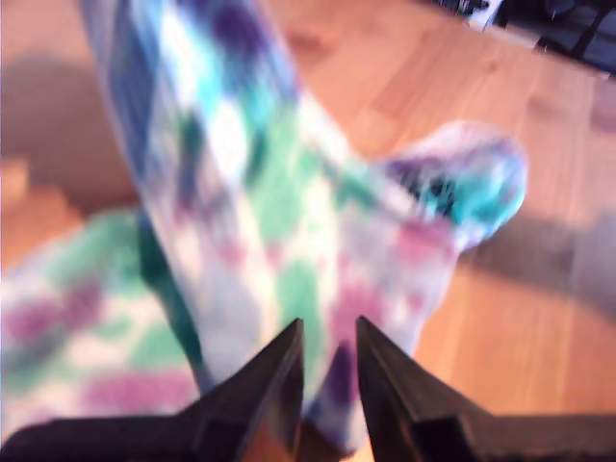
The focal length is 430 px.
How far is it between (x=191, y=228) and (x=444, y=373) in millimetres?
109

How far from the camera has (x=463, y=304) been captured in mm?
192

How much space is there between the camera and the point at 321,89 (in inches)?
11.14

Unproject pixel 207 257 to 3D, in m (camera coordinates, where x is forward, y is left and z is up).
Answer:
(0.134, 0.034, -0.006)

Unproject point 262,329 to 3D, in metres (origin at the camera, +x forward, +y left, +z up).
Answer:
(0.132, 0.017, -0.027)

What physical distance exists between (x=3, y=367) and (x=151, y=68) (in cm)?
10.5

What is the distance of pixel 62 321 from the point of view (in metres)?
0.150

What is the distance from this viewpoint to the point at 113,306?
0.154 meters

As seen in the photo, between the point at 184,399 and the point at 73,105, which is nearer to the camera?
the point at 184,399

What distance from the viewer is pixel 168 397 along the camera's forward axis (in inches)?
5.48

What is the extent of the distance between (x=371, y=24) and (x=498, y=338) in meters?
0.285

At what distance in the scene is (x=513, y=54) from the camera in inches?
14.87

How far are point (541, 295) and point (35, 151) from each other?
24.4 centimetres

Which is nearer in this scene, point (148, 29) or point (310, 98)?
point (148, 29)

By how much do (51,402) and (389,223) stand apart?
137mm

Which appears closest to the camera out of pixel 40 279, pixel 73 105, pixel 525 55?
pixel 40 279

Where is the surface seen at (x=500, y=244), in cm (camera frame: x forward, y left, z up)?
(22.0, -9.2, -0.3)

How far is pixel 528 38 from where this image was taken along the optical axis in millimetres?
2355

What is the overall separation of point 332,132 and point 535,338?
149 mm

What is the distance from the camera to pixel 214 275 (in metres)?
0.133

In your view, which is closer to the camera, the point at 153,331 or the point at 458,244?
the point at 153,331

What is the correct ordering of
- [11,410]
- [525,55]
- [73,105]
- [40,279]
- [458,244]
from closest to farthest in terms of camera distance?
[11,410] → [40,279] → [458,244] → [73,105] → [525,55]

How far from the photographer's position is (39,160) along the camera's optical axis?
199mm
